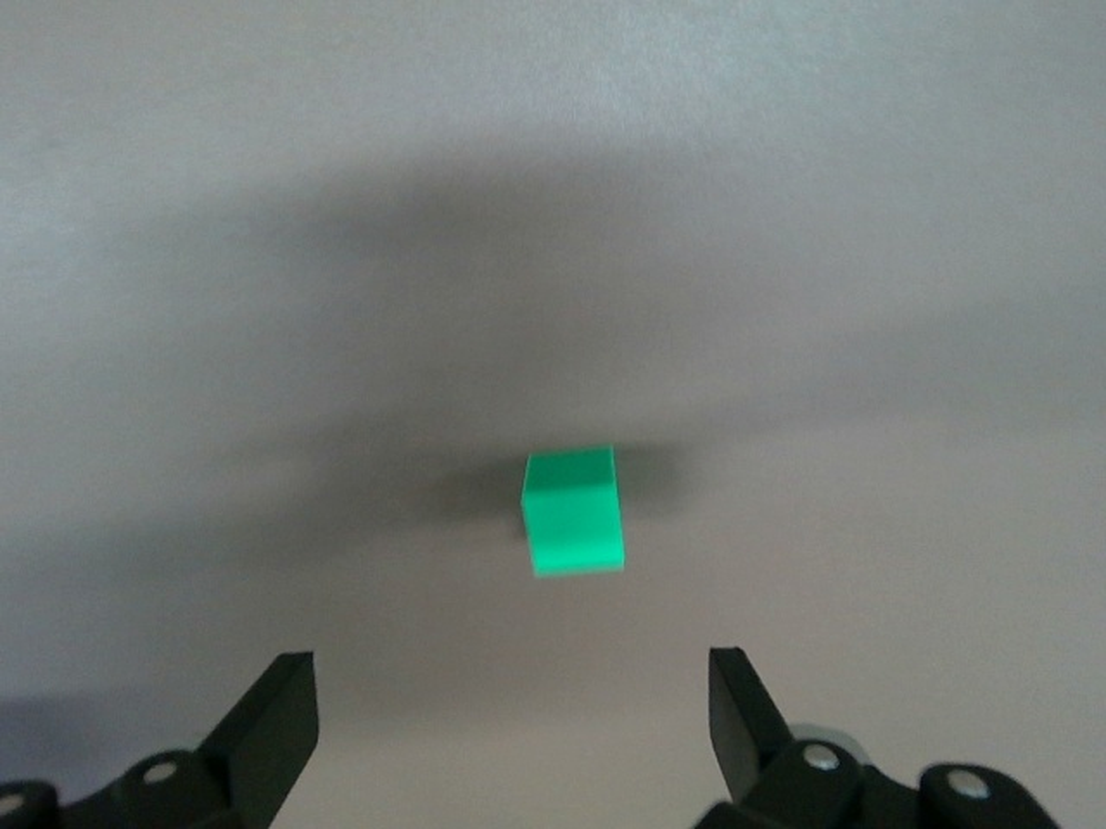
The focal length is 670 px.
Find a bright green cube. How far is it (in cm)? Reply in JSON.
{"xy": [571, 487], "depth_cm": 24.0}
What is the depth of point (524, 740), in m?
0.332
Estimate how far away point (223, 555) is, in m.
0.297
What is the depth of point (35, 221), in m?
0.243
